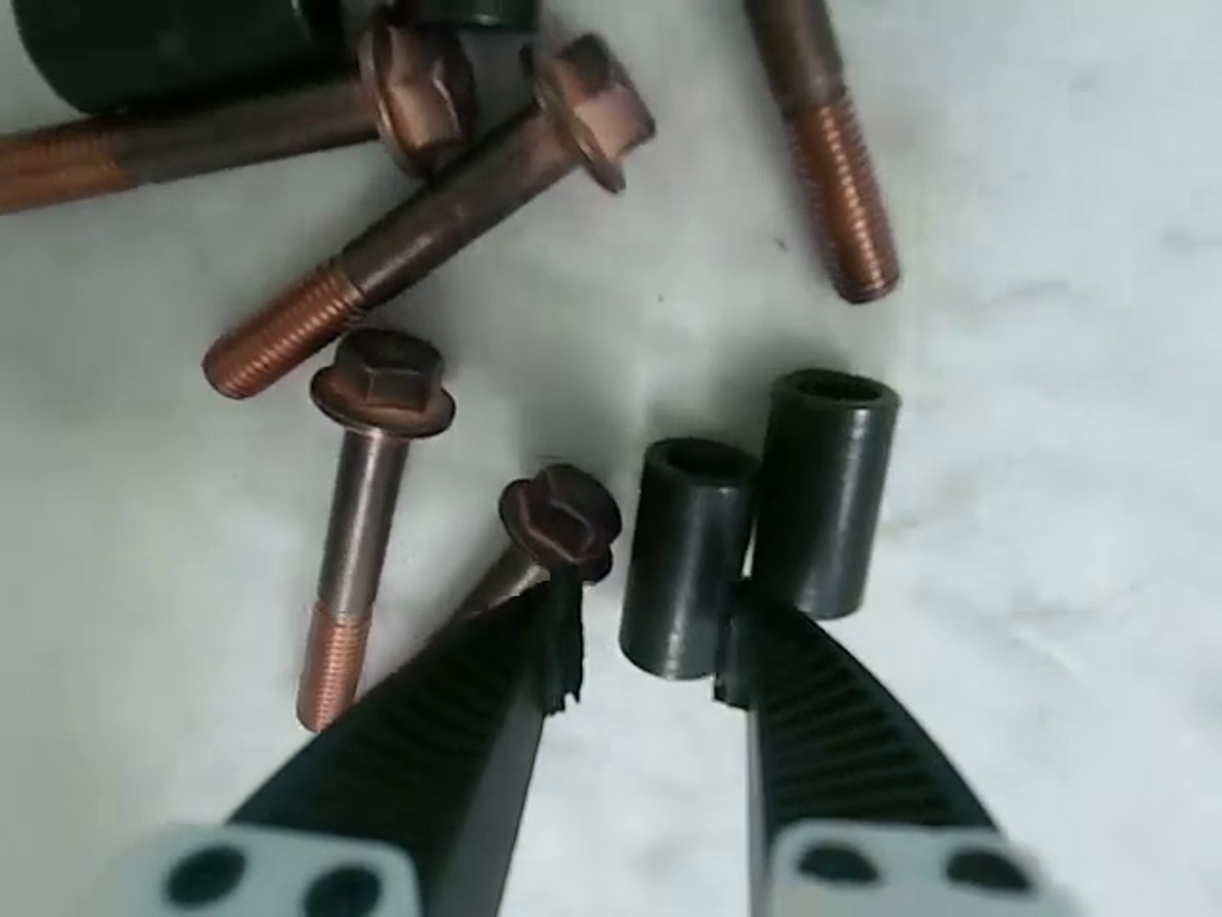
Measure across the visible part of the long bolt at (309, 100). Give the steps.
Physical span ≈ 5.4 cm
Edge pixels: (75, 122), (472, 86)
Span in the image = √((472 - 75)² + (122 - 86)²) = 399 px
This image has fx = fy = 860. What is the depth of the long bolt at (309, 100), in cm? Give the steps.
Depth = focal length × physical span / span in the image = 860 × 5.4 / 399 = 11.6 cm
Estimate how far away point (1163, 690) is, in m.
0.153
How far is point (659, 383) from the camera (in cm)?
13.3
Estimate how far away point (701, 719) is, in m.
0.159
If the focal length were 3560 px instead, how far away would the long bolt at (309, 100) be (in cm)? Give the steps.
Depth = focal length × physical span / span in the image = 3560 × 5.4 / 399 = 48.2 cm
